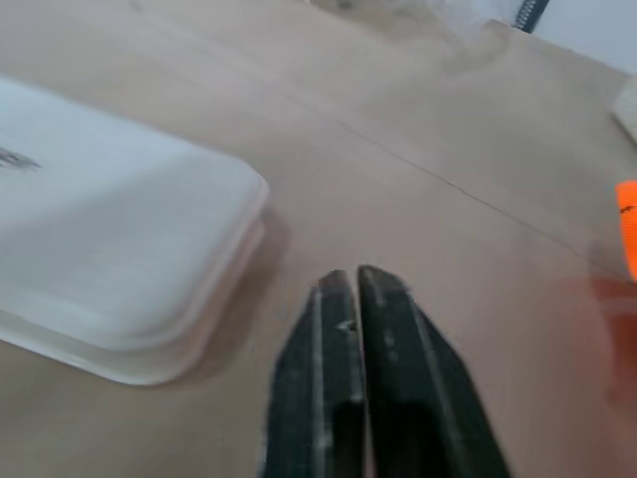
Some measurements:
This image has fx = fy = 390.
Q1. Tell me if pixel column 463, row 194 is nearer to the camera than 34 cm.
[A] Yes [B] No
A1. A

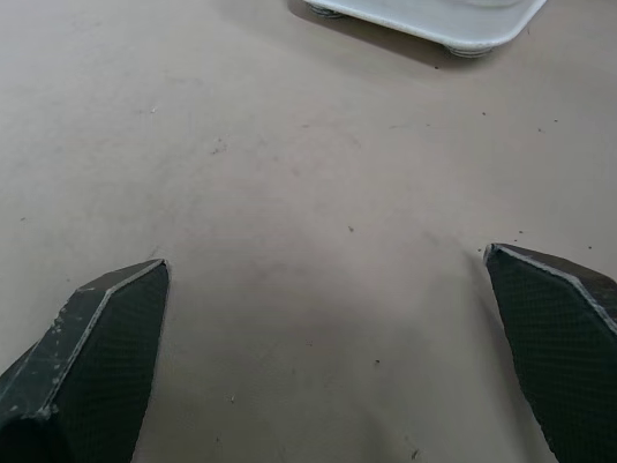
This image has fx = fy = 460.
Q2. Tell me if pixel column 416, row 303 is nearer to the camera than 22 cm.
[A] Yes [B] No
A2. A

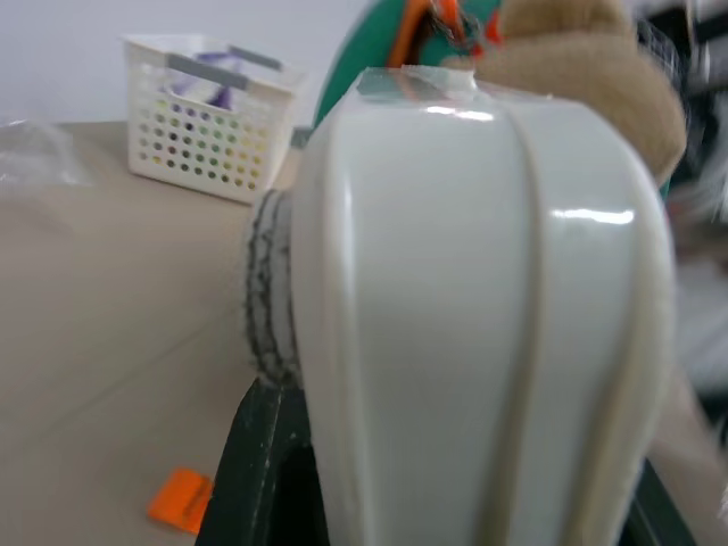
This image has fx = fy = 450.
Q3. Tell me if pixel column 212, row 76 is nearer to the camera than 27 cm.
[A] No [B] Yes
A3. A

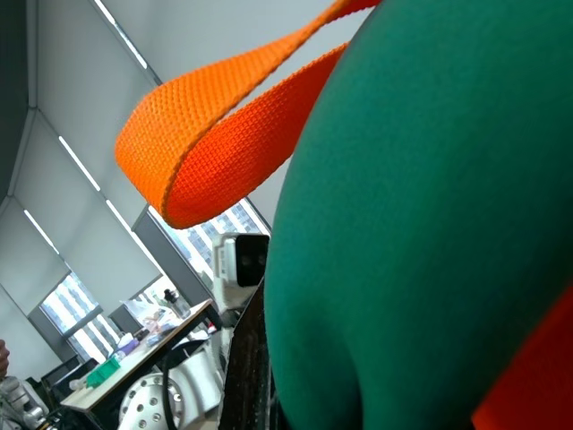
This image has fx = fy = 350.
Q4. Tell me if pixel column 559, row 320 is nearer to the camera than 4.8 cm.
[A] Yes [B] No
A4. B

